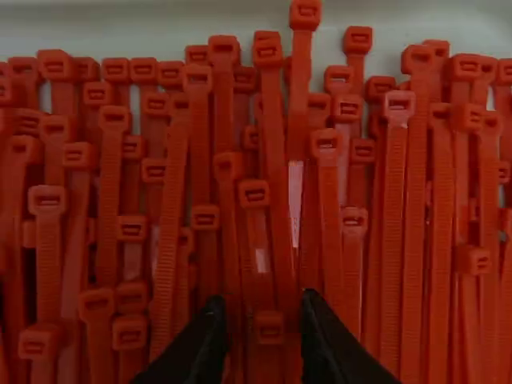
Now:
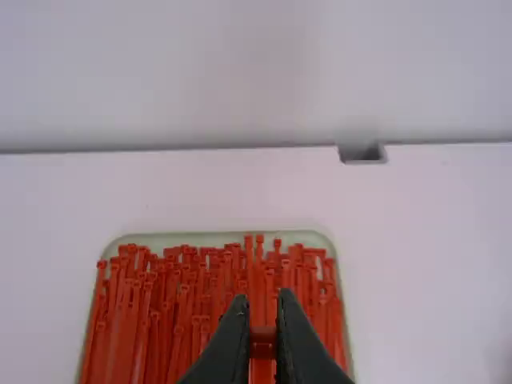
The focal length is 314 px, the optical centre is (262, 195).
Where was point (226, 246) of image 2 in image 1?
[190, 52]
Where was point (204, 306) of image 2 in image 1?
[128, 248]
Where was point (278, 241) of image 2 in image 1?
[364, 33]
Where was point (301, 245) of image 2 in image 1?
[443, 46]
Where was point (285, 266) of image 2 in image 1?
[393, 114]
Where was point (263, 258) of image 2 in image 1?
[314, 88]
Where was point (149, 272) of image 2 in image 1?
out of view
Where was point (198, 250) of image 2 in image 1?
[102, 67]
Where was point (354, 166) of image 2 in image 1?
out of view
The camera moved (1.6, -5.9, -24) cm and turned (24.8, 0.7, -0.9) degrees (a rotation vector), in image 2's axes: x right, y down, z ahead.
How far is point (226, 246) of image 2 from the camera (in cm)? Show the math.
Same point in image 1: (190, 52)
Lens distortion: small
Corrected for the turn = (190, 52) rotated by (-24.8, -0.7, 0.9) degrees = (194, 196)
Disparity in y = 196 - 246 = -50 px
Pixels from centre = 196 - 195 = 1 px
Depth = (focal length · move down - pixels from centre · move ahead) / disparity = (314 · (-5.9) - 1 · (-24)) / (-50) = (-1852.6 - (-24)) / (-50) = -1828.6 / (-50) = 36.6 cm
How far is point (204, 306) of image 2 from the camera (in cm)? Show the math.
Same point in image 1: (128, 248)
Lens distortion: small
Corrected for the turn = (128, 248) rotated by (-24.8, -0.7, 0.9) degrees = (95, 408)
Disparity in x = 95 - 204 = -109 px
Pixels from centre = 95 - 262 = -167 px
Depth = (focal length · move right - pixels from centre · move ahead) / disparity = (314 · 1.6 - (-167) · (-24)) / (-109) = (502.4 - 4008) / (-109) = -3505.6 / (-109) = 32.2 cm
